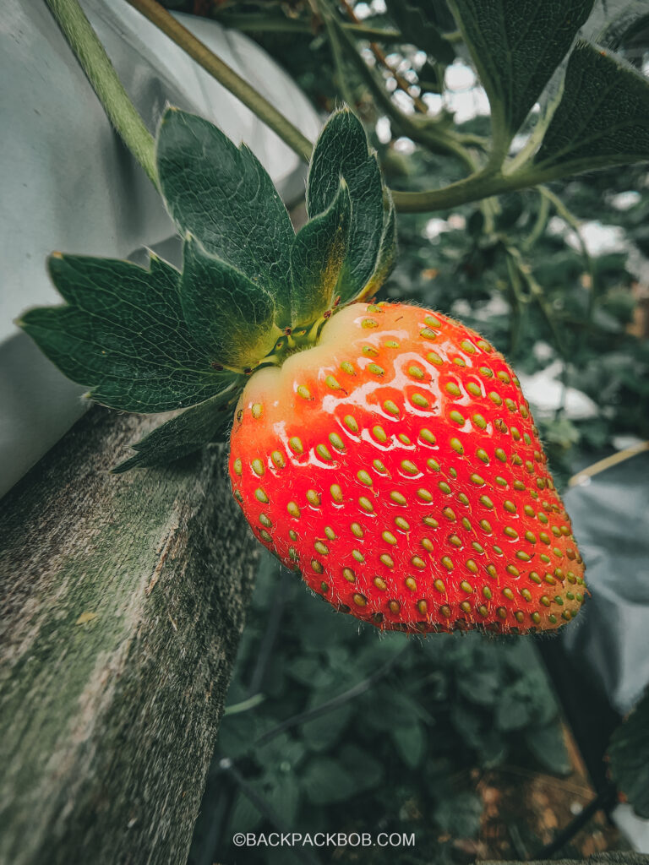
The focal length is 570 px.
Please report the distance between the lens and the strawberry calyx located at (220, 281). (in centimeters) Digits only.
4.6

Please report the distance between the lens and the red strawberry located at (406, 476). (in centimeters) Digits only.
5.1

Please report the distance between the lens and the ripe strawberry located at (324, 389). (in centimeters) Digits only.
5.1

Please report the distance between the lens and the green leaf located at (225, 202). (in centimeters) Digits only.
4.8

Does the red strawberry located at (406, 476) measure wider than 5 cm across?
nope

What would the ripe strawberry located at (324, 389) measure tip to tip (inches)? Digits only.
2.3

